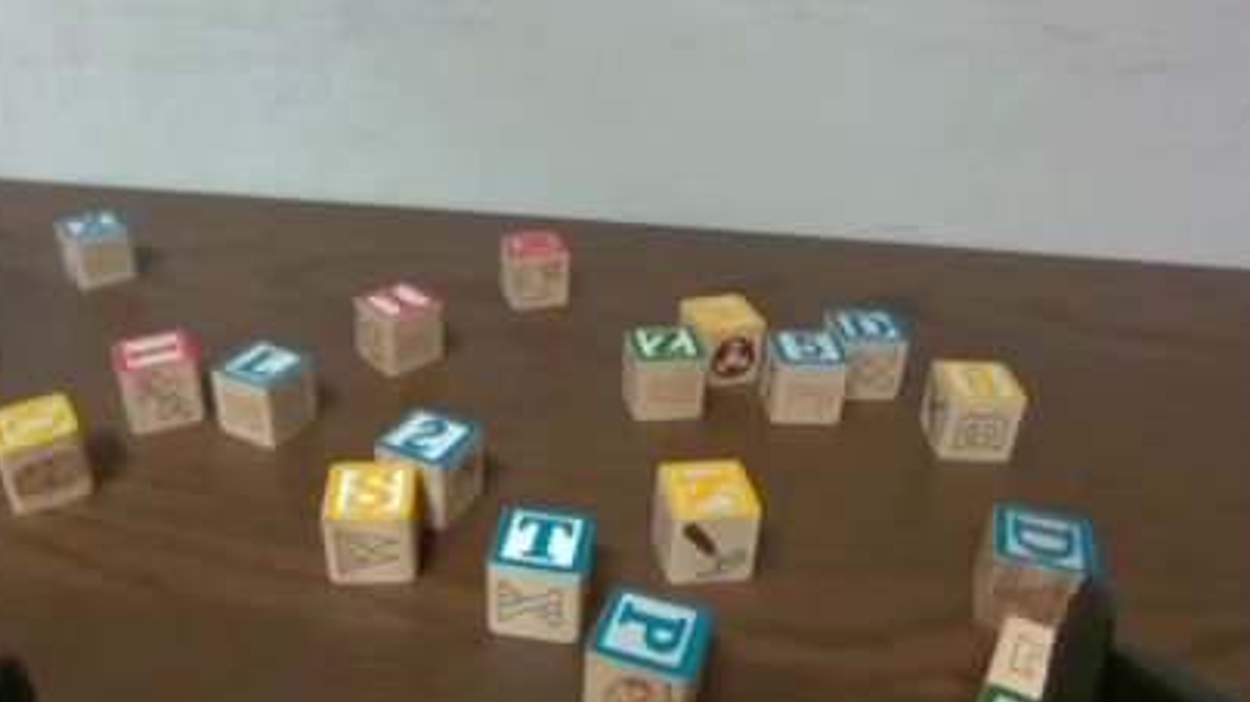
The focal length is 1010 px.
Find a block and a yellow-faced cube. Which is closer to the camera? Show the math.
Block: at (648, 641), depth ≈ 28.1 cm
Yellow-faced cube: at (969, 415), depth ≈ 40.3 cm
Comparison: 28.1 < 40.3
Closer: block
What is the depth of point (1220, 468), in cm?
41.8
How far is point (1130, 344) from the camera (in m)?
0.502
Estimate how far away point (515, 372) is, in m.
0.464
